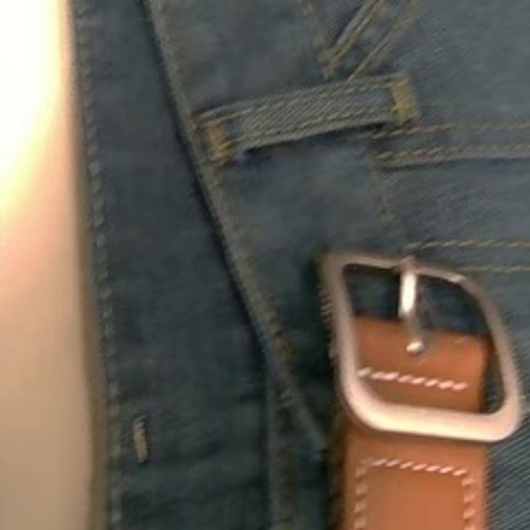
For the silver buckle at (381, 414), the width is 3.3 centimeters.
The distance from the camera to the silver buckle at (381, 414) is 13.8 centimeters.
